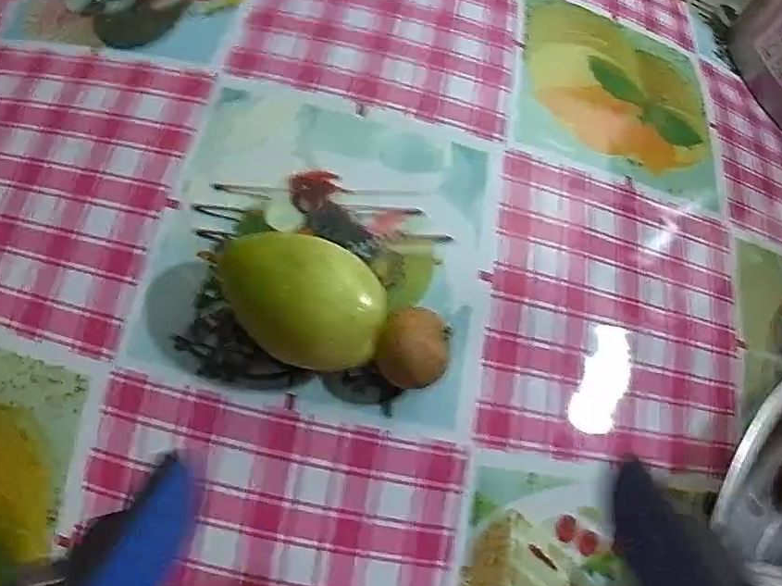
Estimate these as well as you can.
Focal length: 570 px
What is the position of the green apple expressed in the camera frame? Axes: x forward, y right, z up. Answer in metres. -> (0.159, -0.025, 0.000)
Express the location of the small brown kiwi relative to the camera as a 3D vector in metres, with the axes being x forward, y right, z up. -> (0.172, 0.005, -0.014)
